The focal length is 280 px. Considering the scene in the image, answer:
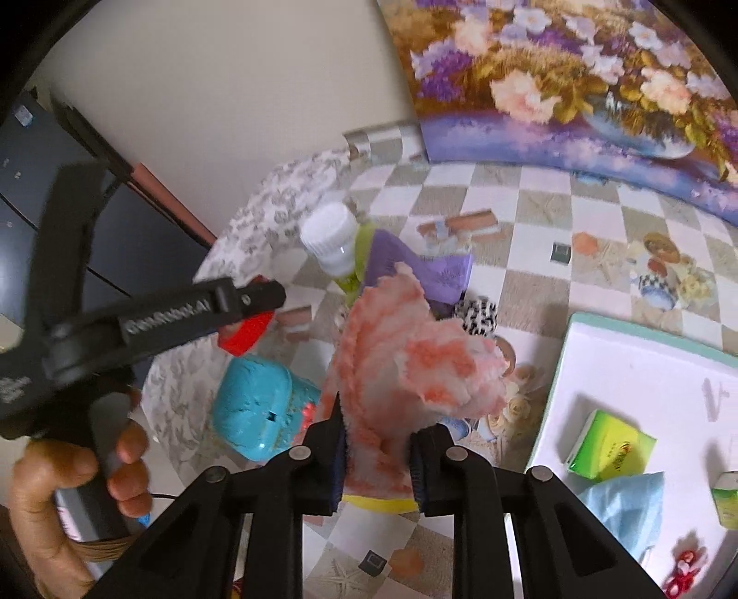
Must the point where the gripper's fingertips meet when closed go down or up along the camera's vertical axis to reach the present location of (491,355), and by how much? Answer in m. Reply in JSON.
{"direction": "up", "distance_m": 0.025}

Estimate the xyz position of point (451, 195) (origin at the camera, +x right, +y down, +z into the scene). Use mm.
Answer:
(98, -164, 324)

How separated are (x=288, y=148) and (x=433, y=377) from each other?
2.358 ft

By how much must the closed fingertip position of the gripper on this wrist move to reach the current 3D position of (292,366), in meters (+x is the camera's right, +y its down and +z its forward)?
(-0.095, 0.011, 0.184)

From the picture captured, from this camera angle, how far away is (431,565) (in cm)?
16.5

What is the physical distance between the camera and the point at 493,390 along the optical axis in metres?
0.101

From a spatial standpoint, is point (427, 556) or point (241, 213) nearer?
point (427, 556)

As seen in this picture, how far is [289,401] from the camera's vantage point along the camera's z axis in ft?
0.657

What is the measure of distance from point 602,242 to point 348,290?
275 mm

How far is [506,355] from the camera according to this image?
8.64 inches

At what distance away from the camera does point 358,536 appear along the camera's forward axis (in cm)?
20.0

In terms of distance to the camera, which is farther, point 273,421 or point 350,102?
point 350,102

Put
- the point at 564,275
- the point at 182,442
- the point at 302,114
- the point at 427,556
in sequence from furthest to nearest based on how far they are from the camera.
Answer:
1. the point at 302,114
2. the point at 182,442
3. the point at 564,275
4. the point at 427,556

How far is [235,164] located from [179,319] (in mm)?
881

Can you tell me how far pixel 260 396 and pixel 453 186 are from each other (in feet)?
1.077

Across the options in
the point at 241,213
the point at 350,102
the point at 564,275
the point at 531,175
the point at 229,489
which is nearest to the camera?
the point at 229,489

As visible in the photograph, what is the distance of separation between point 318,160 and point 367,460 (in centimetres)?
61.7

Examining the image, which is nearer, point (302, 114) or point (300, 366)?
point (300, 366)

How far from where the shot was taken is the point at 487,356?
96mm

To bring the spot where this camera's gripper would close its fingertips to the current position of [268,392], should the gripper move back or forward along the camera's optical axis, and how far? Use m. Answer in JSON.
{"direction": "forward", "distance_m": 0.069}

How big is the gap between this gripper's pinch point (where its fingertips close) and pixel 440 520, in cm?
14.1

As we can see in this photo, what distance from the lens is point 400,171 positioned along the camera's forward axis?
39.2cm

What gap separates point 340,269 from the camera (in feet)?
0.832

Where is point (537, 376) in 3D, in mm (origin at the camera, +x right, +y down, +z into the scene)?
(133, 42, 200)

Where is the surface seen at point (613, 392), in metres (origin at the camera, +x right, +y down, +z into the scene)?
(0.189, 0.054, 0.160)

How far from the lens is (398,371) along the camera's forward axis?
8.4 cm

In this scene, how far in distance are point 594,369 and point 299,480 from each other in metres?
0.225
